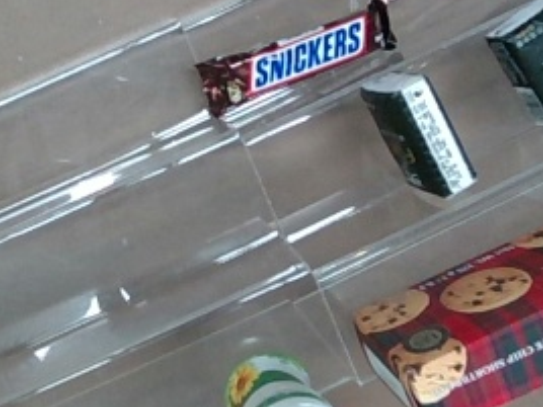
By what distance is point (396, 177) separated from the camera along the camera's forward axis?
0.615 meters

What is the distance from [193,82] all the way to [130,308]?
0.170m

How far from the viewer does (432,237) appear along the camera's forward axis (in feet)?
1.897

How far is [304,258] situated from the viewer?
609 mm

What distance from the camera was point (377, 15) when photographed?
0.528 m

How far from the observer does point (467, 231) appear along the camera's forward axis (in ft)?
1.938

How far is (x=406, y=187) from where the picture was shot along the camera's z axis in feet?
2.019

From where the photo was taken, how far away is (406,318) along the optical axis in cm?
47.5

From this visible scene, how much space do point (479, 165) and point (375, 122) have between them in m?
0.105

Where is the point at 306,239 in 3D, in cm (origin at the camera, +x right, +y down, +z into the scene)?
(2.5, 2.7, 60.9)

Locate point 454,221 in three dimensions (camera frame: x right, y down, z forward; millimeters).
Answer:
(121, 11, 562)

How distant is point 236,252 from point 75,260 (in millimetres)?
116

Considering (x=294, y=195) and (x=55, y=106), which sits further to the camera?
(x=294, y=195)

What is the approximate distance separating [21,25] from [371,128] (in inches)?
10.39

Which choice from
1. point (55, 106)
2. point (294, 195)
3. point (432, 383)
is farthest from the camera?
point (294, 195)

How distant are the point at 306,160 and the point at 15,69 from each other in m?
0.222

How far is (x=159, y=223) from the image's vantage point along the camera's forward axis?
0.583 m

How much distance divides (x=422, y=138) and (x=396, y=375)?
0.135 metres

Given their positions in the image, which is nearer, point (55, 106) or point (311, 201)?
point (55, 106)

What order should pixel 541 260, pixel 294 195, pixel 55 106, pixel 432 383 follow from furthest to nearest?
1. pixel 294 195
2. pixel 55 106
3. pixel 541 260
4. pixel 432 383

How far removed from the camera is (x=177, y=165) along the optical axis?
0.566 meters

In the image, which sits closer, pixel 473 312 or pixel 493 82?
pixel 473 312

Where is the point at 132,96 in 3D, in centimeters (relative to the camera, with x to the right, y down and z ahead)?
(-9.8, -7.6, 56.2)
